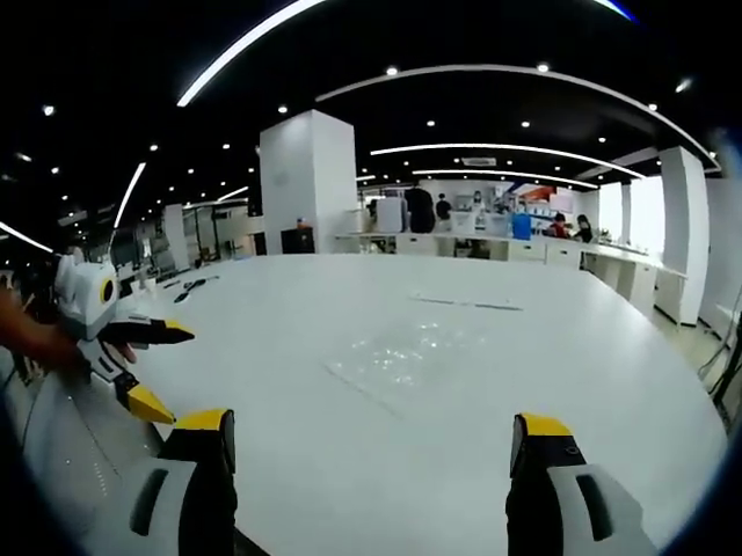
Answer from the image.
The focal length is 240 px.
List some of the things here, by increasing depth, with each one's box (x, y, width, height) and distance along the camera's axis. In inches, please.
- white box: [546, 244, 35, 26]; 72.1 in
- blue container: [512, 213, 19, 27]; 79.3 in
- white box: [508, 241, 38, 22]; 80.3 in
- white box: [451, 212, 23, 23]; 87.2 in
- white box: [397, 234, 41, 22]; 96.5 in
- white box: [377, 197, 26, 36]; 97.7 in

